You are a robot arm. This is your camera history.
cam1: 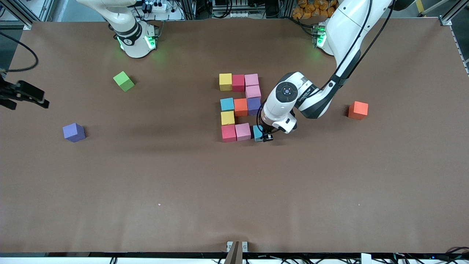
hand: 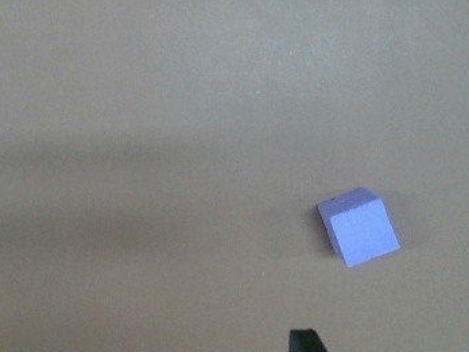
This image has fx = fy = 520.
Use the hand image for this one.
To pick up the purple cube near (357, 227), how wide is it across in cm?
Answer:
Maybe 6.5 cm.
